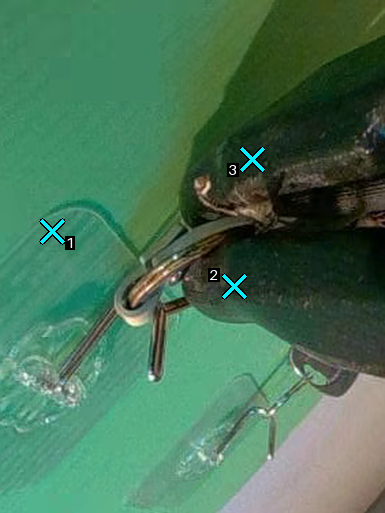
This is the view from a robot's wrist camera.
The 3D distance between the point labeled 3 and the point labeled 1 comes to 0.04 m.
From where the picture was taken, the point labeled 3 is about 0.07 m away.
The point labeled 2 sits 0.08 m from the camera.
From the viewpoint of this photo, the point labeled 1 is 0.09 m away.
